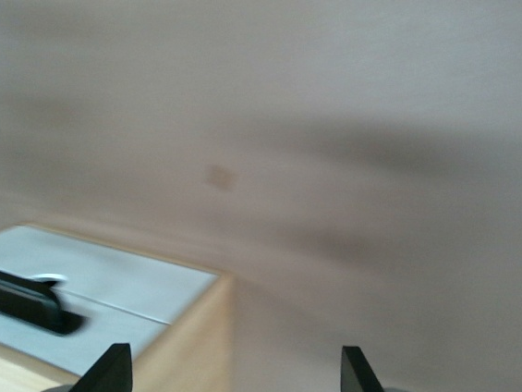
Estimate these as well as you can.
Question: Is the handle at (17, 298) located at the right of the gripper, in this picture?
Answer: no

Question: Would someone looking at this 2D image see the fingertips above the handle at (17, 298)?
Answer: No.

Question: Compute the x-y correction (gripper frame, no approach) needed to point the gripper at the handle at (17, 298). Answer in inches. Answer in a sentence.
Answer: Aligning the claw with the handle at (17, 298) in the tool frame takes 8.2 in left and 1.0 in down.

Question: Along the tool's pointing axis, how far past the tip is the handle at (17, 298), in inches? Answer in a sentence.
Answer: In the pointing direction, the distance still to close between the jaws and the handle at (17, 298) is 6.0 in.

